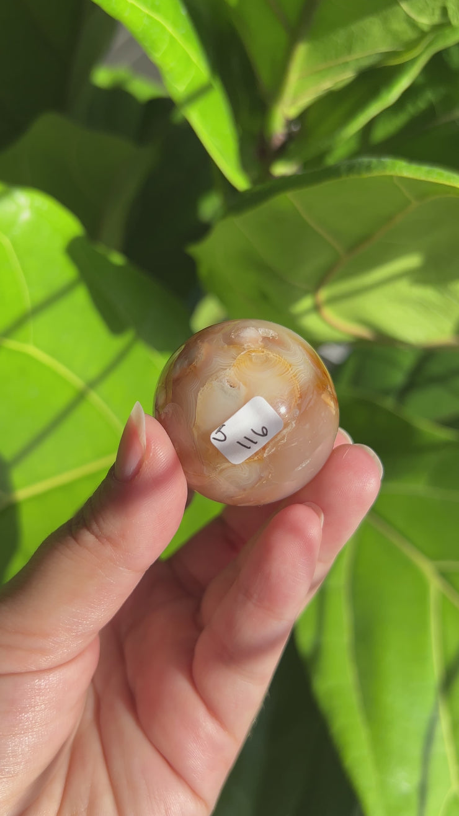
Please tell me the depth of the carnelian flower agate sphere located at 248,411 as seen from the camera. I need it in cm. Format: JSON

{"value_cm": 18.5}

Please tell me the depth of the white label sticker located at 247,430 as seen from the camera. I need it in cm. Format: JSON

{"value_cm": 18.5}

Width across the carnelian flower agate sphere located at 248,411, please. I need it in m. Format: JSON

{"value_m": 0.043}

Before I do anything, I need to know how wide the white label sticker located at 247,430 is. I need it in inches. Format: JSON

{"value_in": 0.4}

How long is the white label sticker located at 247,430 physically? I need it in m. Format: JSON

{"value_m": 0.015}

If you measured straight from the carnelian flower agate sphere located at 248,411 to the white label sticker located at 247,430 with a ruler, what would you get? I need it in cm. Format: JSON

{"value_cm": 0.4}

